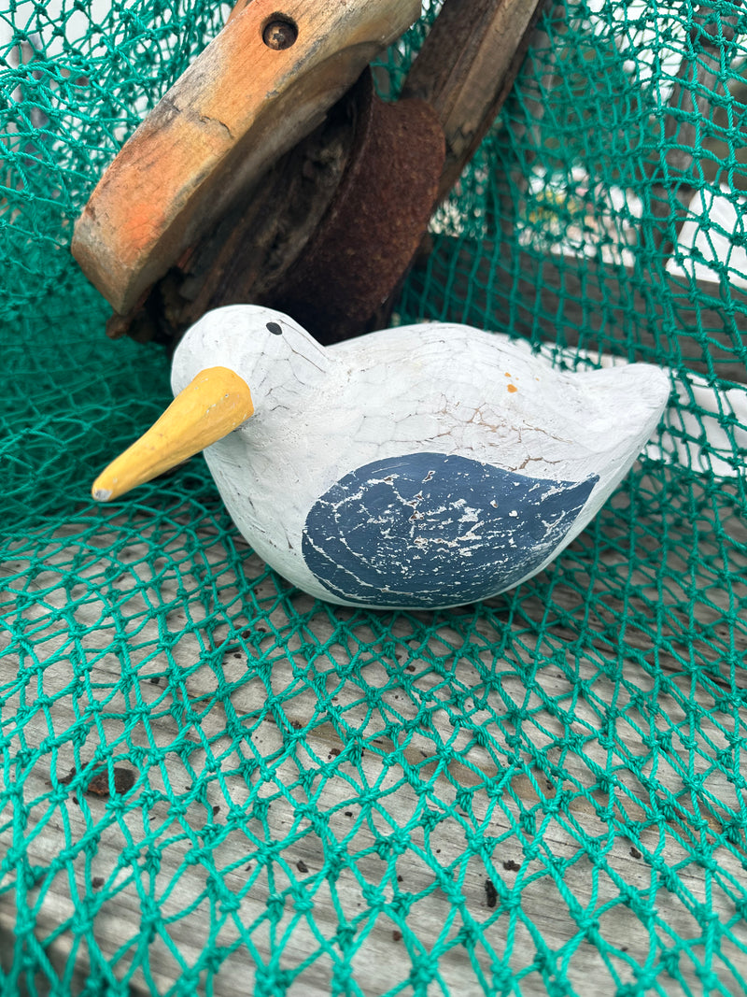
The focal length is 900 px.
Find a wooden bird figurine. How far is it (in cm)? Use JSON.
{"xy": [396, 452], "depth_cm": 29.2}
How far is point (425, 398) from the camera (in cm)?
29.5
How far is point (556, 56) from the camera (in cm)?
40.0
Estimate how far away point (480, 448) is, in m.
0.29
